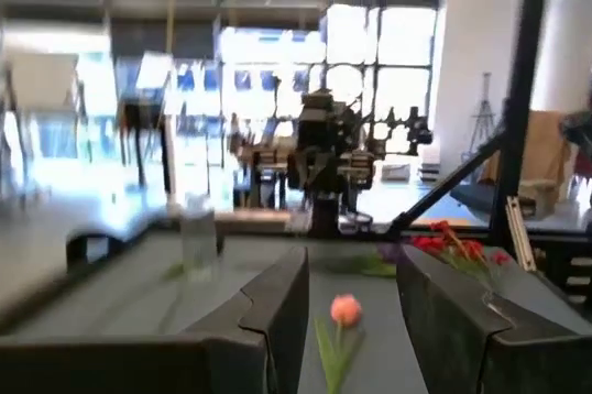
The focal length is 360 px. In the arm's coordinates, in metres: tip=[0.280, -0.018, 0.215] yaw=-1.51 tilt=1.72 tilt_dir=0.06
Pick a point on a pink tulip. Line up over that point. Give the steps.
Pink tulip: pixel (344, 304)
Spot straight below the gripper: below the image
Gap right in the image ~ 0.024 m
Gap up in the image ~ 0.320 m
Image right, in the arm's axes = (cos(yaw), sin(yaw)) = (cos(-1.51), sin(-1.51)) = (0.061, -0.998)
Image up, in the arm's axes = (-sin(yaw), cos(yaw)) = (0.998, 0.061)
Move = gap right * image right + gap up * image up = 0.024 * (0.061, -0.998) + 0.320 * (0.998, 0.061) = (0.321, -0.004) m
New position = tip + move = (0.280, -0.018) + (0.321, -0.004) = (0.601, -0.022) m
Length of the move = sqrt(0.321**2 + (-0.004)**2) = 0.321 m
Lined up before the move (within 0.02 m)? 0.321 >= 0.02, so no
